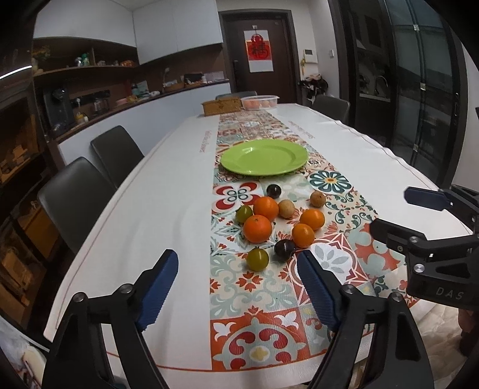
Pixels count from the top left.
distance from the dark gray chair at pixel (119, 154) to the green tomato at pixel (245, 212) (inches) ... 43.1
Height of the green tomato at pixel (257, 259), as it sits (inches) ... 0.9
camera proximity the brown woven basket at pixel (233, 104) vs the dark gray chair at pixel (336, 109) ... dark gray chair
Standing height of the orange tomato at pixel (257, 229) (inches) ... 1.3
